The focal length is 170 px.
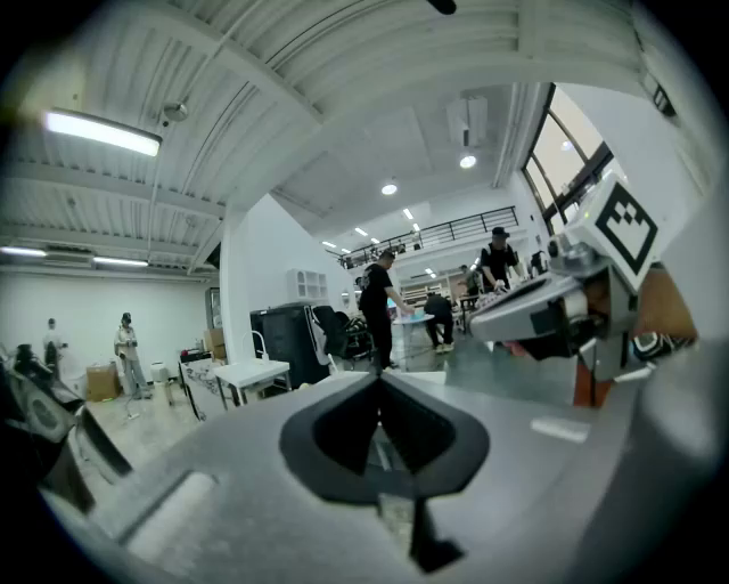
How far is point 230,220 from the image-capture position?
1741 millimetres

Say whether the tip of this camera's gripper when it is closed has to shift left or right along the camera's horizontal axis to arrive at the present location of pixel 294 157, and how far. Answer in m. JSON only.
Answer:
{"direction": "left", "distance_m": 0.781}

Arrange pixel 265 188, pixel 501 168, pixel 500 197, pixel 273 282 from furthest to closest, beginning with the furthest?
pixel 500 197 > pixel 501 168 > pixel 273 282 > pixel 265 188

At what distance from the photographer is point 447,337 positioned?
2833mm

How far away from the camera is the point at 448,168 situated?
5.450 meters

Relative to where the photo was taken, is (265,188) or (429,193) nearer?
(265,188)

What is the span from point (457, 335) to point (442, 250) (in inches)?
147.19

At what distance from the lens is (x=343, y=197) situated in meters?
6.771

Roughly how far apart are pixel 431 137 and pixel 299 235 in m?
4.939

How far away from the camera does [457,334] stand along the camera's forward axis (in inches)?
130.99

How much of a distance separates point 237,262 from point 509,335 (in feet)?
8.056

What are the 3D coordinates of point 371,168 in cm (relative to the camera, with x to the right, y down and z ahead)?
(-7.6, -429.4, 542.9)

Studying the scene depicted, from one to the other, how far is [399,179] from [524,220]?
4.866 metres

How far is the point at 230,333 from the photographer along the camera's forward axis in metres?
1.552

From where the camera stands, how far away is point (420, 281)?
6768 mm

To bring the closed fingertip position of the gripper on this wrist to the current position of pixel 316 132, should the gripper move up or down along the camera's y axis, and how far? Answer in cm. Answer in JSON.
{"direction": "up", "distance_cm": 139.3}

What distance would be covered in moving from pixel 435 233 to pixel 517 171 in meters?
3.701

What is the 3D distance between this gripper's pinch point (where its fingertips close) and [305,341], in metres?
2.024

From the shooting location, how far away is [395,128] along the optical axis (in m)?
3.850

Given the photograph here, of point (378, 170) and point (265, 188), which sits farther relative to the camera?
point (378, 170)

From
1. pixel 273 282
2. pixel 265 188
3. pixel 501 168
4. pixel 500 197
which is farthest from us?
pixel 500 197

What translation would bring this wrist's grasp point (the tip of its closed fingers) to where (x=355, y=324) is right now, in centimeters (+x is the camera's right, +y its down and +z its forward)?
(-20.1, 33.8, 170.9)

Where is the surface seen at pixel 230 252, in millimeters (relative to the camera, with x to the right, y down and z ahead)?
(-1738, -432, 1713)

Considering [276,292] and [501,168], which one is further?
[501,168]

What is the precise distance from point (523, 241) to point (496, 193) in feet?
6.920

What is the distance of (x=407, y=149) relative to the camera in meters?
4.726

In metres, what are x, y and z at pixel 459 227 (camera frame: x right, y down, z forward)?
(3.240, -2.300, 5.939)
